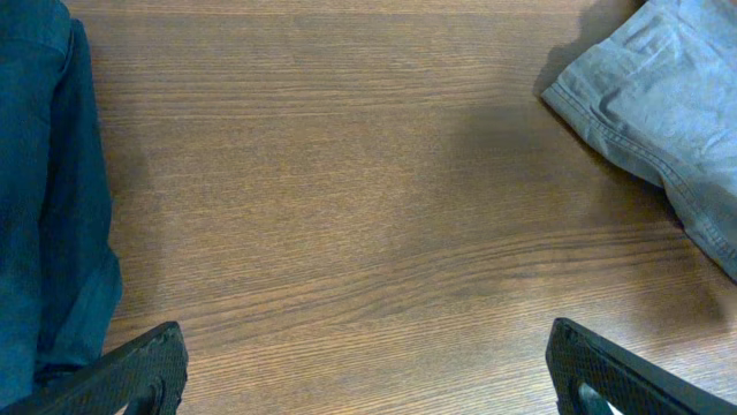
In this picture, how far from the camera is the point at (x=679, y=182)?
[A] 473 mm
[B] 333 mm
B
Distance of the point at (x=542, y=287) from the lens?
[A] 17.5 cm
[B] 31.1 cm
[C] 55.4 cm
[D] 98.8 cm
B
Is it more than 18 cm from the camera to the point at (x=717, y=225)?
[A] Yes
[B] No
A
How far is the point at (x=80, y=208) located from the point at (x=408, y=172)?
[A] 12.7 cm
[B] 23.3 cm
B
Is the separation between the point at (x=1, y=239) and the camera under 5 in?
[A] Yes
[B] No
B
